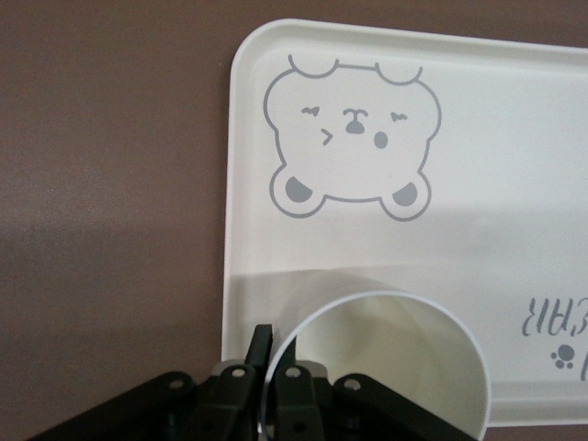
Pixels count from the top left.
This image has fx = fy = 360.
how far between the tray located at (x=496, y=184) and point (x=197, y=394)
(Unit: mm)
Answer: roughly 200 mm
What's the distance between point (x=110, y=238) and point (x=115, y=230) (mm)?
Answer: roughly 5 mm
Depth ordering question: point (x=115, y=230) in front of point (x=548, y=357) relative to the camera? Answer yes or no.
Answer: yes
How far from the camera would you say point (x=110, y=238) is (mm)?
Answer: roughly 190 mm
